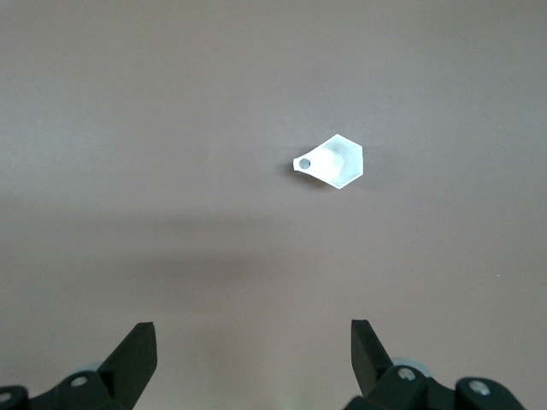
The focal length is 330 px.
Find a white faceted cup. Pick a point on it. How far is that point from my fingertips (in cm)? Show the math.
Where the fingertips would meet: at (253, 326), depth ~ 16.4 cm
White faceted cup: at (336, 161), depth ~ 59.1 cm
Forward = object depth - fingertip depth = 59.1 - 16.4 = 42.7 cm
Right of the fingertips ~ 11.9 cm
Down from the fingertips ~ -13.9 cm
Straight-line distance = sqrt(forward**2 + right**2 + down**2) = sqrt(42.7**2 + 11.9**2 + (-13.9)**2) = 46.5 cm
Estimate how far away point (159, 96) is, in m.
0.63
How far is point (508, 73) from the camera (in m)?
0.61
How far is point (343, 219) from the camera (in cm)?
64.7
